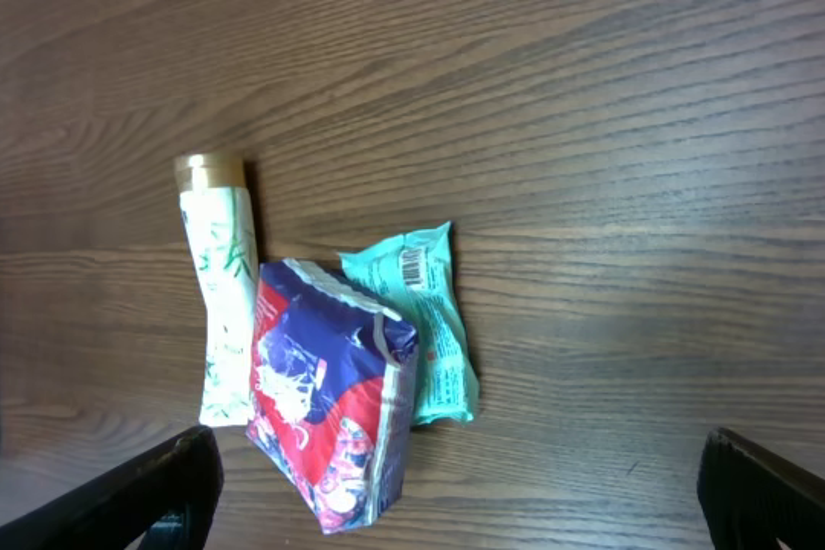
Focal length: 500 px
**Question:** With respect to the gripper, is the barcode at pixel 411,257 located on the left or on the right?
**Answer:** Left.

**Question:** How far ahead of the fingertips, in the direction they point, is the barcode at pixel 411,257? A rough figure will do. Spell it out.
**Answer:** Twenty-one centimetres.

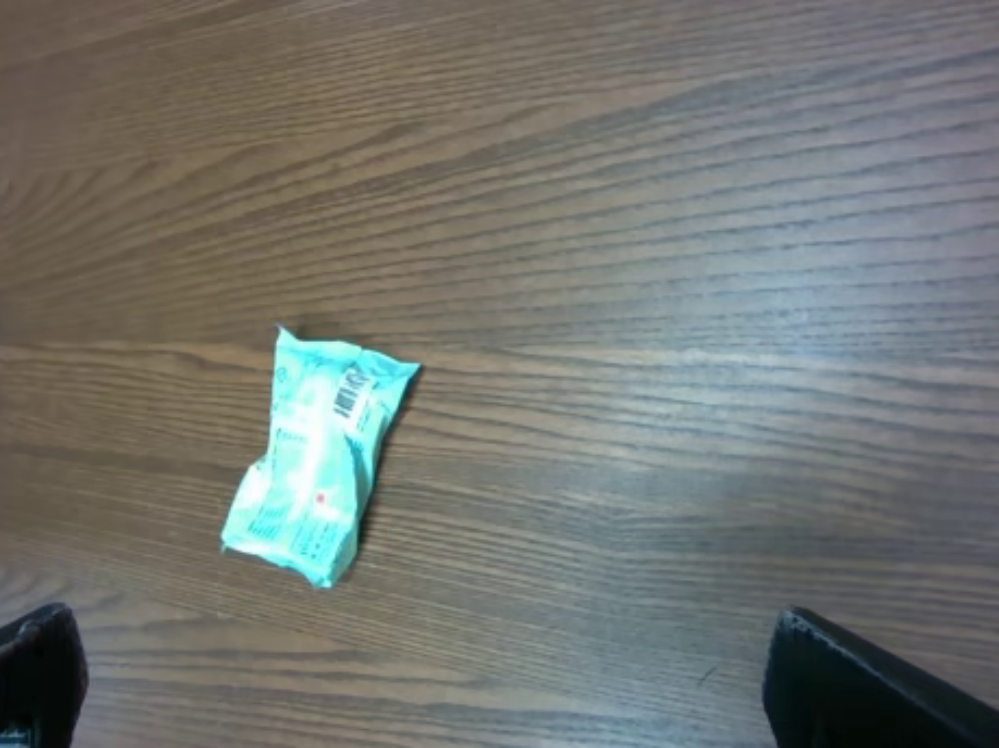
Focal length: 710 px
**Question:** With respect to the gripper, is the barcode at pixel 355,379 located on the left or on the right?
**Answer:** Left.

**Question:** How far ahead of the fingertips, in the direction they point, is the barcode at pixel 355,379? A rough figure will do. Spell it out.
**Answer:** Twenty-six centimetres.

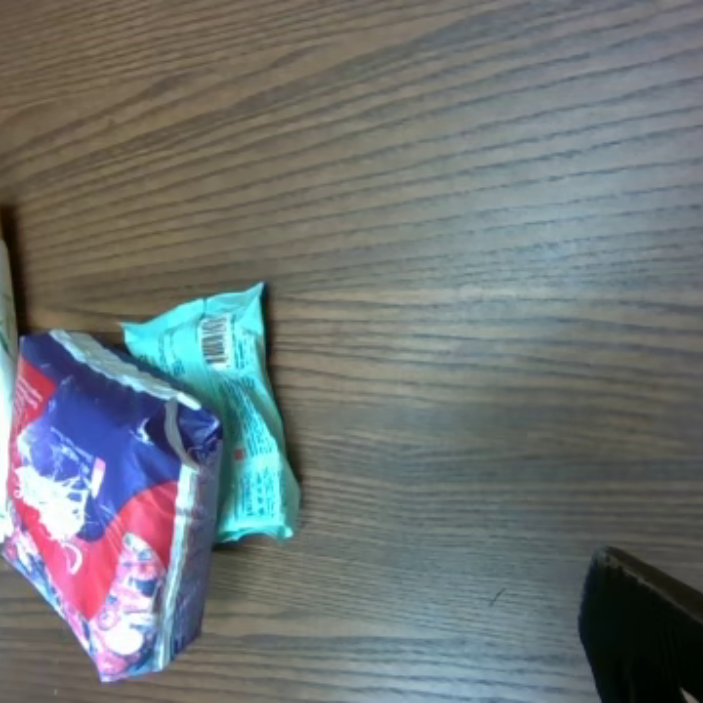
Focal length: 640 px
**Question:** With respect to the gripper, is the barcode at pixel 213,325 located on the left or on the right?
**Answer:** Left.

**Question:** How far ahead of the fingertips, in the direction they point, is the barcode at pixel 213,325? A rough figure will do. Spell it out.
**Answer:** Twenty-two centimetres.

